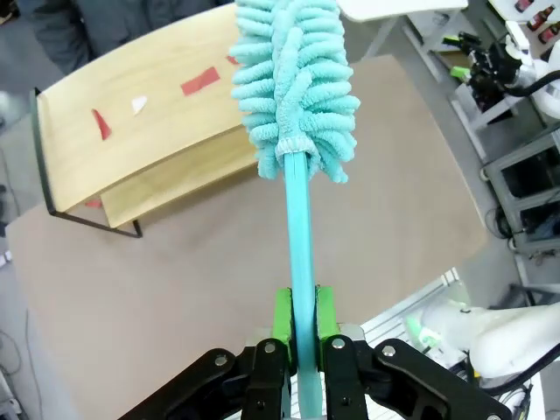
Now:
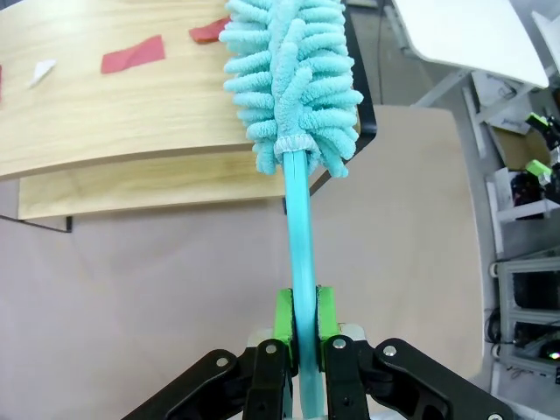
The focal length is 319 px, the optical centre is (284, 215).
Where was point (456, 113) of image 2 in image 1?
[399, 53]
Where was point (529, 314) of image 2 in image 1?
[528, 200]
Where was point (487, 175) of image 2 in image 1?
[449, 95]
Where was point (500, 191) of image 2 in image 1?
[466, 104]
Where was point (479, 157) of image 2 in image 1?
[437, 82]
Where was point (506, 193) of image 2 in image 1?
[471, 105]
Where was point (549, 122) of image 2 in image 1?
[459, 38]
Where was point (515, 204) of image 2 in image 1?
[482, 111]
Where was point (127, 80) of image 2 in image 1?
[206, 93]
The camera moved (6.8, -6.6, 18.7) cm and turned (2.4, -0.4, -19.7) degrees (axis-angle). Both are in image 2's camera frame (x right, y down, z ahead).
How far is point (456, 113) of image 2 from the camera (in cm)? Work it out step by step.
In image 1: (399, 53)
Lens distortion: too large to triangulate
Depth by eye ≈ 177.8 cm
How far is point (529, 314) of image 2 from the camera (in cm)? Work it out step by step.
In image 1: (528, 200)
Lens distortion: too large to triangulate
Depth by eye ≈ 128.8 cm
